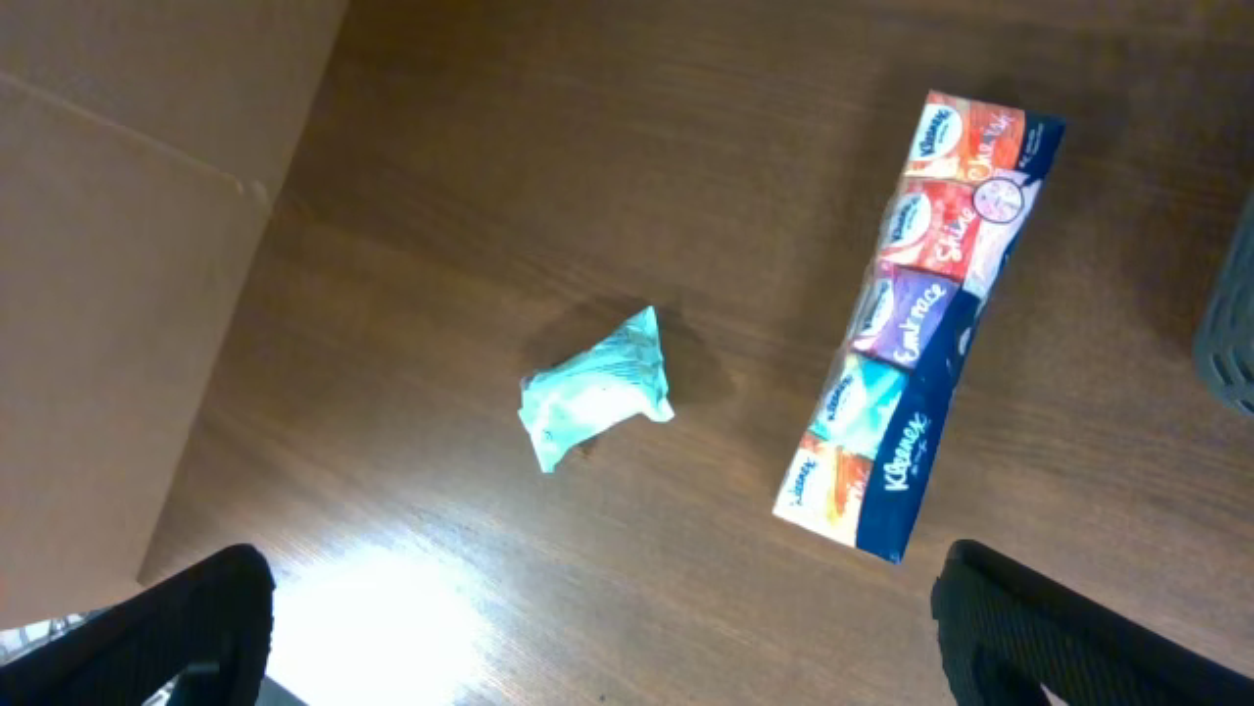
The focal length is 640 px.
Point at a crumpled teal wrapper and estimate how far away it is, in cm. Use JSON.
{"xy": [594, 385], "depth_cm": 42.8}
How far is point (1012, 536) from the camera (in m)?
0.376
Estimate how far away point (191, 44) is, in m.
0.496
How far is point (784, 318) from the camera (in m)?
0.436
